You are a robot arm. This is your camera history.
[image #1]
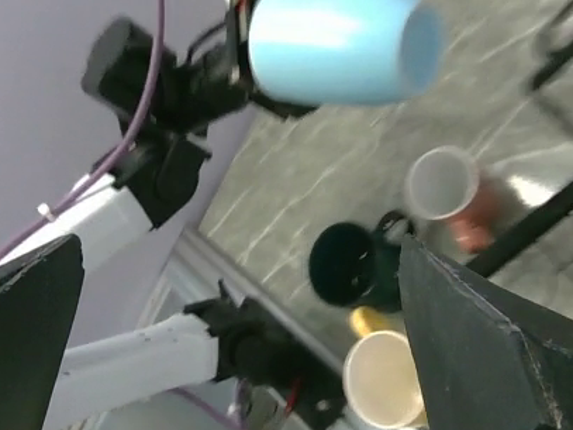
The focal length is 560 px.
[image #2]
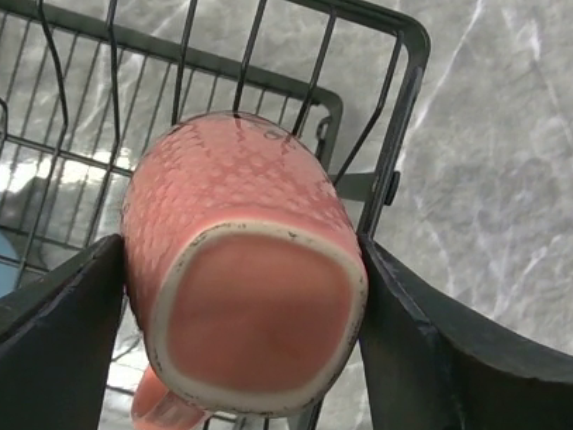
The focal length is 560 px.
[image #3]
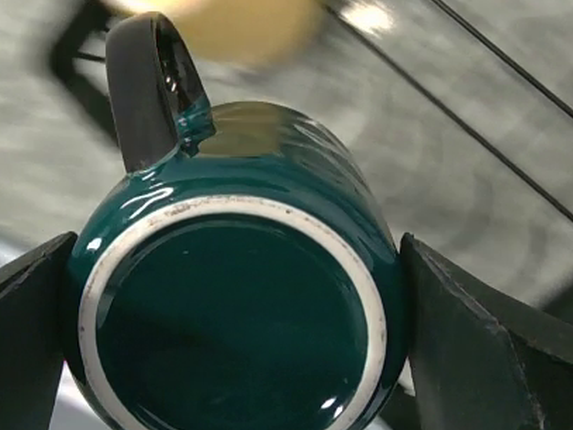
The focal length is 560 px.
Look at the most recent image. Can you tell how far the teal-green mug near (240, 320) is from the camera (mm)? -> 119 millimeters
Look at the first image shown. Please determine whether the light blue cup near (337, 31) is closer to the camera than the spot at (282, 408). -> yep
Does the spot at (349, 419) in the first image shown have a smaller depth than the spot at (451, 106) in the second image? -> nope
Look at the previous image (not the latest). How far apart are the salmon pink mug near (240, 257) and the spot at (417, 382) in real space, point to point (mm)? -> 42 millimeters
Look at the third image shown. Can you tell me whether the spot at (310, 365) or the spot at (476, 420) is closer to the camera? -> the spot at (476, 420)
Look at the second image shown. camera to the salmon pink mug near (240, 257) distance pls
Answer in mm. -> 113 millimeters
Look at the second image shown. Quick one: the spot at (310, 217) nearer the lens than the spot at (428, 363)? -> nope
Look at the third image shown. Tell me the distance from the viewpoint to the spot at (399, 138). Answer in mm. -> 308 millimeters
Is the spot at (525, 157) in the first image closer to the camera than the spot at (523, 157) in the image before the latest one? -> nope
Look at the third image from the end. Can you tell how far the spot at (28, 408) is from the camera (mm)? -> 115 millimeters
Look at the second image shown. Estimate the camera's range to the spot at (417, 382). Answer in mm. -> 90 millimeters
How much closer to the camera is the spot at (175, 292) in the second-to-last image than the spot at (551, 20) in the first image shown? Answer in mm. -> 469 millimeters
